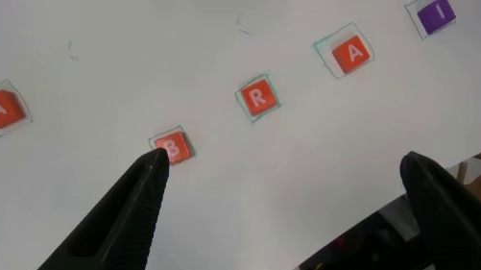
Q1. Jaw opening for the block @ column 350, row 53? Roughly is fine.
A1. 3 cm

